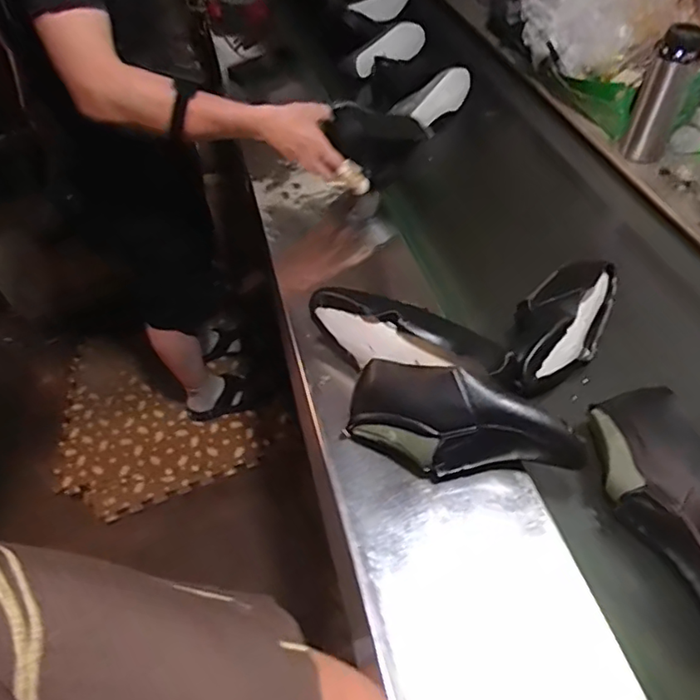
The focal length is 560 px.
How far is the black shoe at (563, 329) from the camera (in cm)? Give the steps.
Edge pixels: (580, 260), (530, 398)
Real span parallel to the image plane ≈ 20.7 cm
Span in the image = √((580 - 530)² + (398 - 260)²) = 147 px
Distance = focal length · real span / span in the image = 560 · 20.7 / 147 = 78.9 cm
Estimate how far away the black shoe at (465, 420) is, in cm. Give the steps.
Edge pixels: (368, 362), (580, 469)
Real span parallel to the image plane ≈ 26.8 cm
Span in the image = √((580 - 368)² + (469 - 362)²) = 237 px
Distance = focal length · real span / span in the image = 560 · 26.8 / 237 = 63.3 cm
